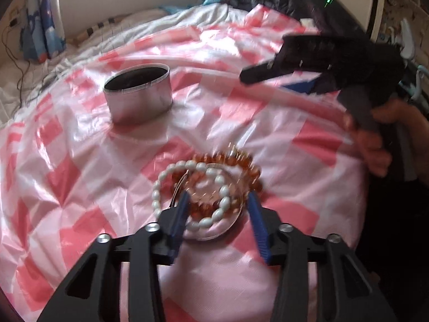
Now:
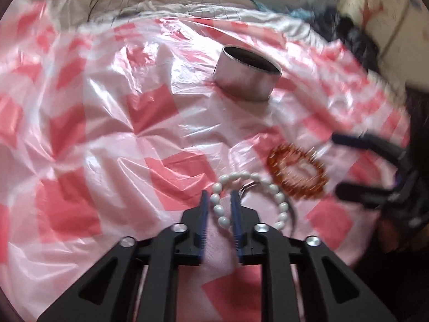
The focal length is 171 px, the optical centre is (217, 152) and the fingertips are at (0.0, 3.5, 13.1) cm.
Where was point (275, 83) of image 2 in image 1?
[172, 86]
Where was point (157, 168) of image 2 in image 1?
[68, 236]
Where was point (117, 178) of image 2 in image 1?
[47, 253]
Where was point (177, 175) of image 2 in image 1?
[82, 237]
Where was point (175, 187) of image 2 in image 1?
[79, 250]
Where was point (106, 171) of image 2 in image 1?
[42, 250]
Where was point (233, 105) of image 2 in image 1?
[123, 139]
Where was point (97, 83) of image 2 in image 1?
[25, 174]
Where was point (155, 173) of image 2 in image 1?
[66, 241]
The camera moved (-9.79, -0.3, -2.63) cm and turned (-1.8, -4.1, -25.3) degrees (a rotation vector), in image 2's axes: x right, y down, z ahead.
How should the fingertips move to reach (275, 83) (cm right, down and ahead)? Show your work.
Match in image 1: (172, 86)
Lens distortion: too large to triangulate
Estimated depth ≈ 22.7 cm
Right of the camera ≈ 8.7 cm
Down from the camera ≈ -10.2 cm
Offset = (right, down, depth) − fingertips = (8.7, -10.2, 22.7) − (0.0, 3.5, 13.1) = (8.7, -13.7, 9.6) cm
Would closing now pinch that exact spot? no
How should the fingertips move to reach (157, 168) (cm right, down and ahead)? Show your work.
Match in image 1: (68, 236)
Lens distortion: too large to triangulate
Estimated depth ≈ 13.4 cm
Right of the camera ≈ -4.9 cm
Down from the camera ≈ 1.3 cm
Offset = (right, down, depth) − fingertips = (-4.9, 1.3, 13.4) − (0.0, 3.5, 13.1) = (-4.9, -2.2, 0.3) cm
Would closing now pinch that exact spot? no
